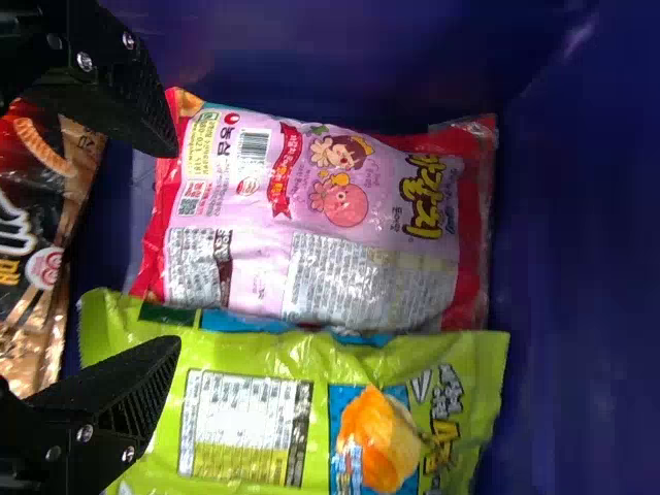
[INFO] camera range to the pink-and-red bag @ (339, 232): 23.9 cm
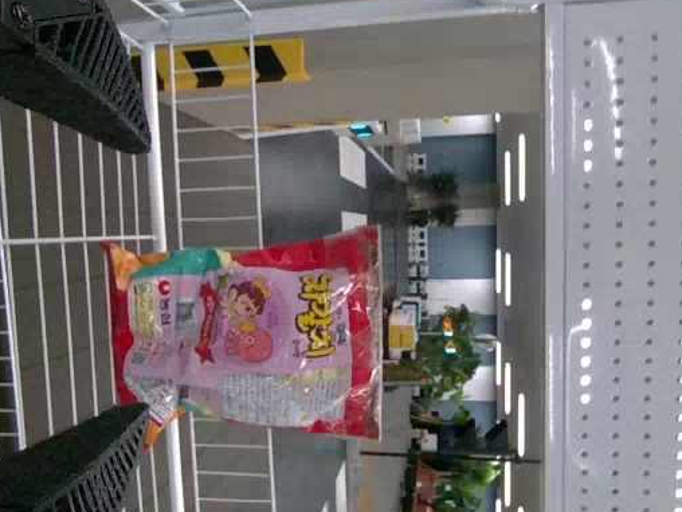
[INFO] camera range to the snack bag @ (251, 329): 39.6 cm
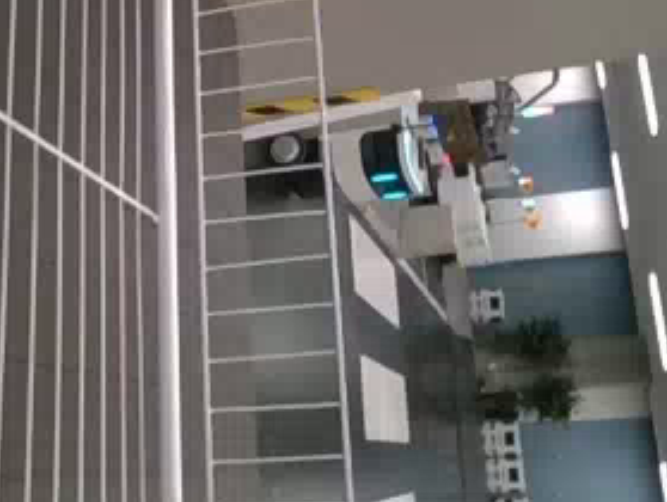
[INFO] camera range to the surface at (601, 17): 209.6 cm
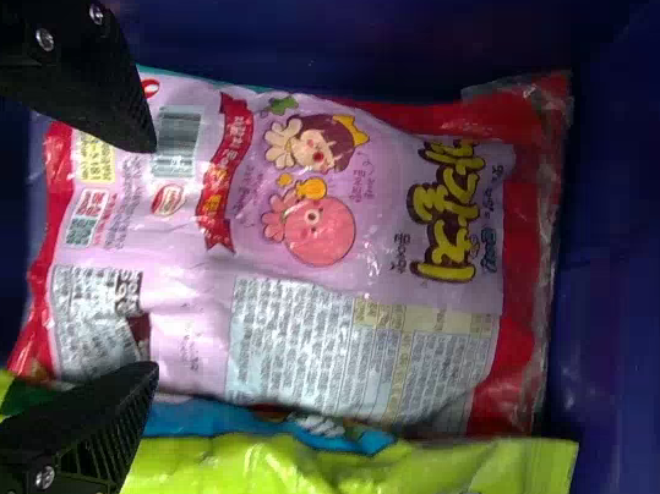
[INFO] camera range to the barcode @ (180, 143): 18.9 cm
